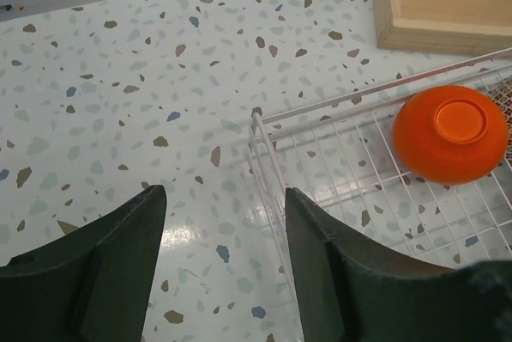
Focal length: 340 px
- For this image, determine the depth of the orange bowl at pixel <449, 135>. Reply in plain English.
- Looks like 325 mm.
- tool tip to the dish rack at pixel <329, 149>, distance please
Reply in plain English.
- roughly 310 mm
- What lateral offset separates the orange bowl at pixel <449, 135> from the gripper's fingertips? Reply in plain English.
- Best guess: 212 mm right.
